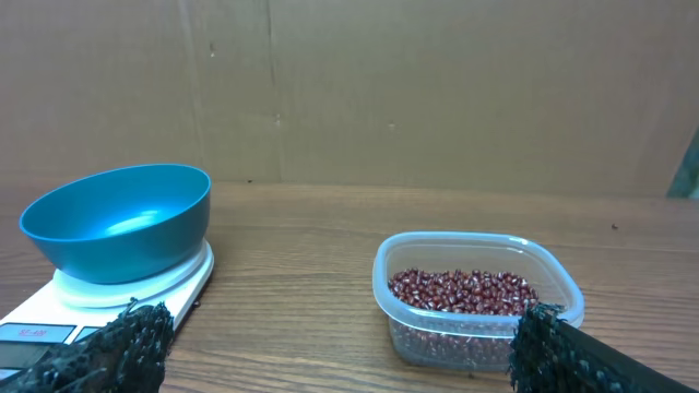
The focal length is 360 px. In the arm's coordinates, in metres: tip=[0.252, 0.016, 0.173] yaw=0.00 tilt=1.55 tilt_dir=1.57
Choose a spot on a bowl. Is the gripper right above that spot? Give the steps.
Bowl: pixel (81, 230)
Where the gripper would land: below the picture
Error right in the picture ≈ -0.291 m
Error up in the picture ≈ 0.256 m
Picture right, in the arm's axes = (cos(yaw), sin(yaw)) = (cos(0.00), sin(0.00)) = (1.000, 0.000)
Picture up, in the arm's axes = (-sin(yaw), cos(yaw)) = (0.000, 1.000)
Move = error right · picture right + error up · picture up = -0.291 · (1.000, 0.000) + 0.256 · (0.000, 1.000) = (-0.291, 0.256) m
Goal = tip + move = (0.252, 0.016) + (-0.291, 0.256) = (-0.039, 0.272) m
Distance to move = √((-0.291)² + 0.256²) = 0.388 m
Lined up (within 0.02 m)? 0.388 ≥ 0.02, so no
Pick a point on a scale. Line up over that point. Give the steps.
Scale: pixel (73, 306)
Where the gripper would land: below the picture
Error right in the picture ≈ -0.249 m
Error up in the picture ≈ 0.171 m
Picture right, in the arm's axes = (cos(yaw), sin(yaw)) = (cos(0.00), sin(0.00)) = (1.000, 0.000)
Picture up, in the arm's axes = (-sin(yaw), cos(yaw)) = (0.000, 1.000)
Move = error right · picture right + error up · picture up = -0.249 · (1.000, 0.000) + 0.171 · (0.000, 1.000) = (-0.249, 0.171) m
Goal = tip + move = (0.252, 0.016) + (-0.249, 0.171) = (0.003, 0.187) m
Distance to move = √((-0.249)² + 0.171²) = 0.302 m
Lined up already (within 0.02 m)? 0.302 ≥ 0.02, so no
